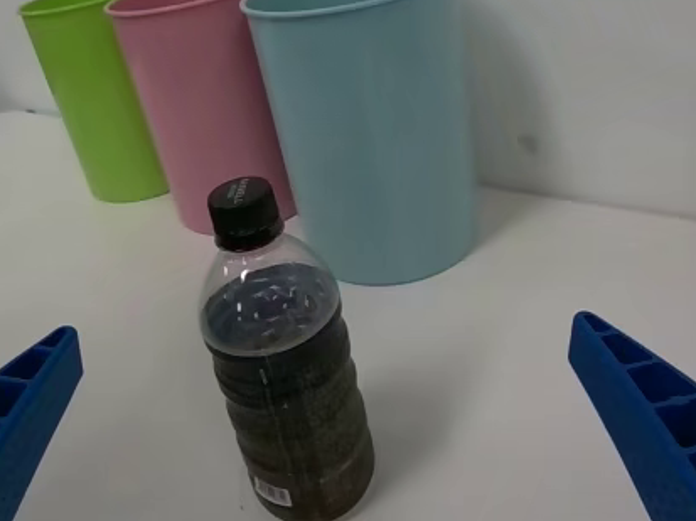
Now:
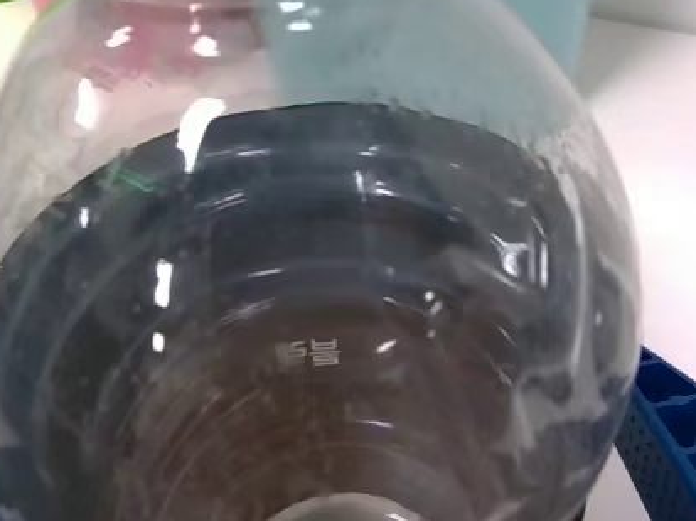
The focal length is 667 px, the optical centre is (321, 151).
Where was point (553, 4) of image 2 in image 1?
[436, 198]
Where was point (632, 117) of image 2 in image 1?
[503, 253]
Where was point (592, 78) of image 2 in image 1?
[489, 230]
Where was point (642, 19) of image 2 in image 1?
[531, 190]
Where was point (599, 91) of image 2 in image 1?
[490, 238]
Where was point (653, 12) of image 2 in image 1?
[535, 186]
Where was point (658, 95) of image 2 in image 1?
[523, 239]
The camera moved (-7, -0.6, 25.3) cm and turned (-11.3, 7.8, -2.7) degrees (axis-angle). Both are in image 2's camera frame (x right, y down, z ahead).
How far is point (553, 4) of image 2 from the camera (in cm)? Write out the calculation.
Match in image 1: (436, 198)
Lens distortion: small
Without the rotation = (436, 198) rotated by (11.3, -7.8, 2.7) degrees = (345, 69)
Parallax in x = 345 - 553 = -208 px
Pixels from centre = 345 - 321 = 24 px
Depth = (focal length × move right - pixels from centre × move ahead) / parallax = (667 × (-7) - 24 × 25.3) / (-208) = (-4669 - 607.2) / (-208) = -5276.2 / (-208) = 25.4 cm
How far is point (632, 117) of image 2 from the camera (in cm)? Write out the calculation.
Match in image 1: (503, 253)
Lens distortion: small
Without the rotation = (503, 253) rotated by (11.3, -7.8, 2.7) degrees = (405, 126)
Parallax in x = 405 - 632 = -227 px
Pixels from centre = 405 - 321 = 84 px
Depth = (focal length × move right - pixels from centre × move ahead) / parallax = (667 × (-7) - 84 × 25.3) / (-227) = (-4669 - 2125.2) / (-227) = -6794.2 / (-227) = 29.9 cm
